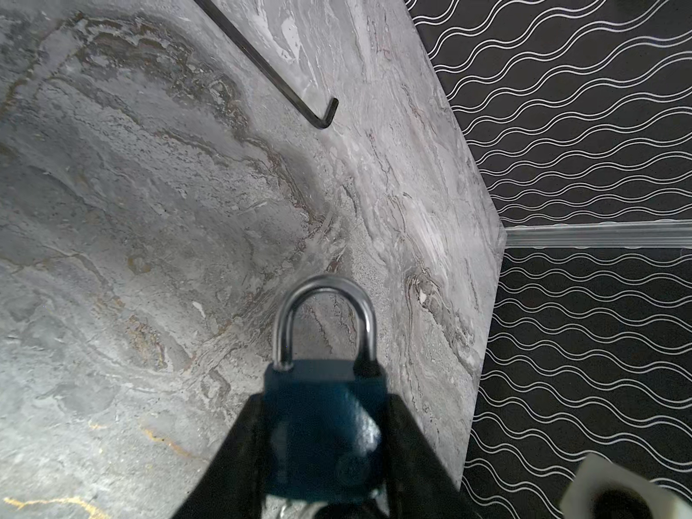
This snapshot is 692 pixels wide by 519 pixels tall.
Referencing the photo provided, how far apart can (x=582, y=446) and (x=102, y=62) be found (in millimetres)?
773

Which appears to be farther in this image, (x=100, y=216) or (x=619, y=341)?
(x=619, y=341)

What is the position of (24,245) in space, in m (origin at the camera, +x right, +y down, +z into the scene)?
(-0.174, -0.007, 0.145)

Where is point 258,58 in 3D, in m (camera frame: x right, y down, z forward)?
(-0.074, -0.159, 0.232)

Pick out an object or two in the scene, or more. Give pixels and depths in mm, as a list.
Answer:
- blue lock (323,440): 84 mm

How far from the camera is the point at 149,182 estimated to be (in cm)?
18.6

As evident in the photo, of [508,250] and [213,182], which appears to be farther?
[508,250]

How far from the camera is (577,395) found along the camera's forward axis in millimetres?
571

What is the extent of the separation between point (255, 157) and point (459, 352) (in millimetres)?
483

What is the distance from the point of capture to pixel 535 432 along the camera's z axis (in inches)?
22.76

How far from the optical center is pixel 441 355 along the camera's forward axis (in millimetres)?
504

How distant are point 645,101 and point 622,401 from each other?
1.473 ft

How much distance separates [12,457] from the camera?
0.15 meters

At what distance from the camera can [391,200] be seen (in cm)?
39.0

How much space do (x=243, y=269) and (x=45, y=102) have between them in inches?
5.98

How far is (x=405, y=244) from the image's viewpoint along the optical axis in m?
0.42

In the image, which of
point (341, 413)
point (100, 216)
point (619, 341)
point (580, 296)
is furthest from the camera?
point (580, 296)

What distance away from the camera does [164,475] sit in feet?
0.66
